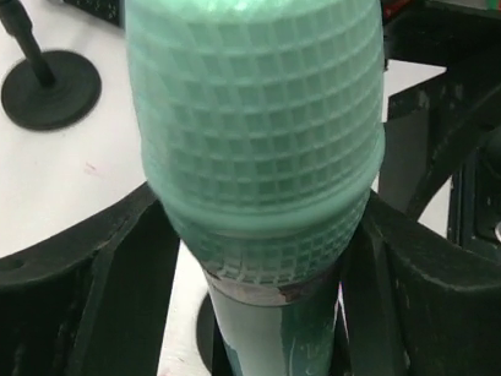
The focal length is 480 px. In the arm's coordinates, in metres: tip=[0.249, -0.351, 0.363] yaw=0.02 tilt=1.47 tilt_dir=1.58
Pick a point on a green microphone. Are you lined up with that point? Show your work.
Green microphone: at (255, 15)
Going straight down, the gripper lands at: (258, 178)
Error right in the image ≈ -0.004 m
Error up in the image ≈ -0.026 m (as if seen from straight overhead; perspective puts the point's pixel above the landing spot)
Image right, in the arm's axes = (cos(yaw), sin(yaw)) = (cos(0.02), sin(0.02)) = (1.000, 0.020)
Image up, in the arm's axes = (-sin(yaw), cos(yaw)) = (-0.020, 1.000)
Move = error right * image right + error up * image up = -0.004 * (1.000, 0.020) + (-0.026) * (-0.020, 1.000) = (-0.003, -0.026) m
Target = tip + move = (0.249, -0.351) + (-0.003, -0.026) = (0.246, -0.377) m
Distance to move = sqrt((-0.003)^2 + (-0.026)^2) = 0.026 m
Lined up (within 0.02 m)? 0.026 >= 0.02, so no
